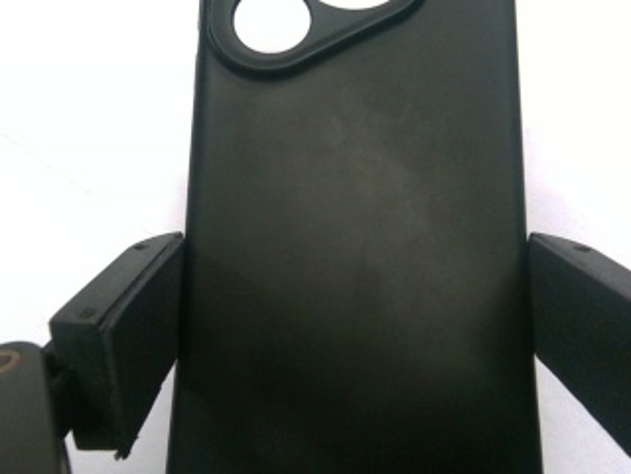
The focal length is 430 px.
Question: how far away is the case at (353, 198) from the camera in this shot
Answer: Roughly 8.4 cm.

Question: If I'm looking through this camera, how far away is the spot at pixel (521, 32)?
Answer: I'd estimate 17.6 cm.

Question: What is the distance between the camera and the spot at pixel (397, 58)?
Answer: About 8.8 cm.

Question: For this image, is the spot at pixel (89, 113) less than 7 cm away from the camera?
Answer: No

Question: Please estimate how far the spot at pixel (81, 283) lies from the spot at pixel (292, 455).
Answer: Estimated: 11.2 cm.

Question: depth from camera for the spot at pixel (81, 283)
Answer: I'd say 15.3 cm.

